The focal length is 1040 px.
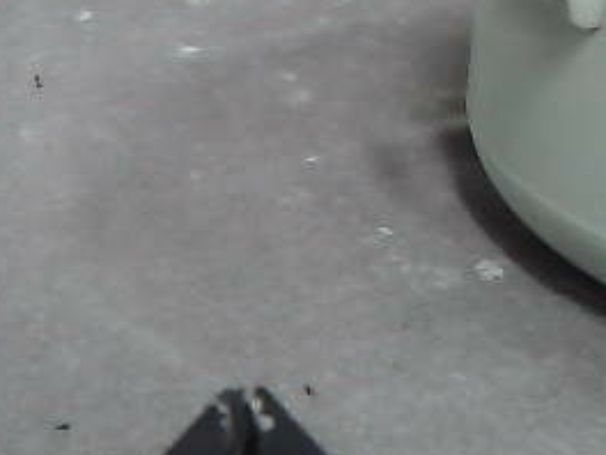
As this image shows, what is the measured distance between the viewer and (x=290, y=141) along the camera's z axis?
1.459 feet

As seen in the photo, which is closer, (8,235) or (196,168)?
(8,235)

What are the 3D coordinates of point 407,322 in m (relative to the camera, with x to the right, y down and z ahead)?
(0.034, 0.031, 0.340)

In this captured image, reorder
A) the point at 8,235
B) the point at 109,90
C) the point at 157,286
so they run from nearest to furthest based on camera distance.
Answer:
the point at 157,286 < the point at 8,235 < the point at 109,90

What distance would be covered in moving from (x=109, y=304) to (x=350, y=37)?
0.785 feet

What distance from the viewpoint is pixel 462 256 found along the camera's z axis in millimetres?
370

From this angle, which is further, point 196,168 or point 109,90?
point 109,90

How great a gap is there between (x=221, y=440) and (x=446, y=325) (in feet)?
0.76

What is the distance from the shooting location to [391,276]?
36.1 centimetres

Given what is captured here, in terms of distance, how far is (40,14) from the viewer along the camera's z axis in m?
0.58

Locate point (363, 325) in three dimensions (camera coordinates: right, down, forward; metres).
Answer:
(0.020, 0.032, 0.339)

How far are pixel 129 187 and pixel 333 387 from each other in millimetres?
144

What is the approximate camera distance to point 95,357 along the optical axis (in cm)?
32.8

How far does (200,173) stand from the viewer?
424 millimetres

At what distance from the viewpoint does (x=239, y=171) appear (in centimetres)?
42.5

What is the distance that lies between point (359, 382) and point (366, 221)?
0.09m

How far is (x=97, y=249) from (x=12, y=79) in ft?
0.55

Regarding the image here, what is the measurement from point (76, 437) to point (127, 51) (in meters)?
0.28

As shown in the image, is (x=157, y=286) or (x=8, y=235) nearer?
(x=157, y=286)

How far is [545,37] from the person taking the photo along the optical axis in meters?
0.30

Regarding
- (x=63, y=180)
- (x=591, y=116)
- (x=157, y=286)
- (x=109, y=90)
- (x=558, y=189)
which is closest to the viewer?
(x=591, y=116)

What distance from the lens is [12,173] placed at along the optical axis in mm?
428

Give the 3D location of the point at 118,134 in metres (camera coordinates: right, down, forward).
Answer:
(-0.082, -0.041, 0.456)
